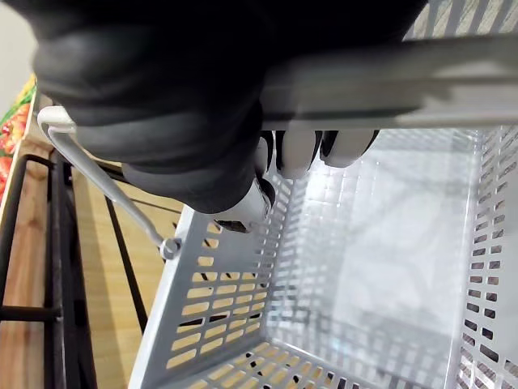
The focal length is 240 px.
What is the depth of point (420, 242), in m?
0.277
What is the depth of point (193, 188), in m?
0.073
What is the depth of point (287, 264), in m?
0.334
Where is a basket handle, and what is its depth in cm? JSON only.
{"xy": [453, 73], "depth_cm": 5.4}
